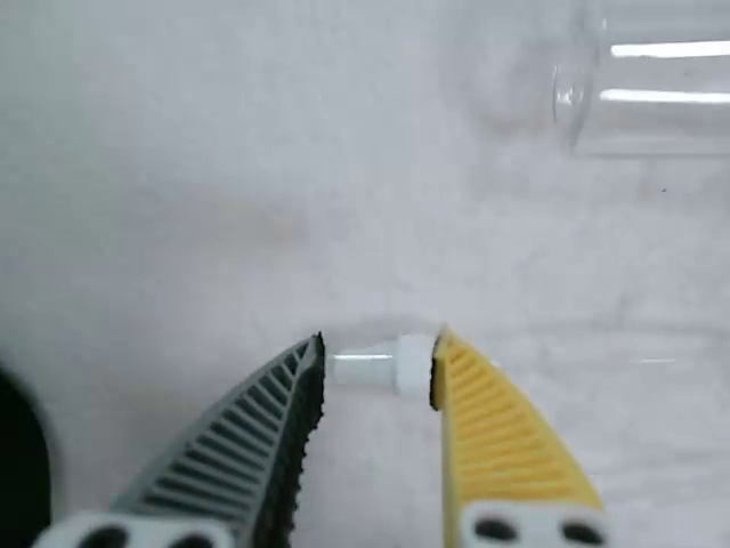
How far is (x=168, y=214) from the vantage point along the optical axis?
0.584 feet

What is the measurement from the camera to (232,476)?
89 mm

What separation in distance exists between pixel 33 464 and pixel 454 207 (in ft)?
0.640

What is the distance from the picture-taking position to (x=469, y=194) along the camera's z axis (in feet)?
0.557

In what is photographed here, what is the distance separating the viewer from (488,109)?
161 millimetres

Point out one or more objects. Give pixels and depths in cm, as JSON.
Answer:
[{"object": "loose bottle", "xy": [650, 91], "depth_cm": 15.7}]

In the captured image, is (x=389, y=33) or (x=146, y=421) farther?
(x=146, y=421)

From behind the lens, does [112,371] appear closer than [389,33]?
No

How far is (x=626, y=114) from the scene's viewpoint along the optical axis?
15.9 cm

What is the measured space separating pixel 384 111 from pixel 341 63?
20 mm

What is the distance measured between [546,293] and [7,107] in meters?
0.192

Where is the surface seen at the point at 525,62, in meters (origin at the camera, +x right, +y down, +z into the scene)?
(0.048, -0.065, 0.157)

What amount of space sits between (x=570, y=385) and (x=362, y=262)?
8.8 cm

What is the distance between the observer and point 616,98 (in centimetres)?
15.8

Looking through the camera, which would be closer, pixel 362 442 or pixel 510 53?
pixel 510 53

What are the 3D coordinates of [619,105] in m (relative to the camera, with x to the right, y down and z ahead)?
(0.078, -0.052, 0.159)

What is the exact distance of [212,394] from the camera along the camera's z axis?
0.650 ft

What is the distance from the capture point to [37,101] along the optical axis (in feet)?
0.558
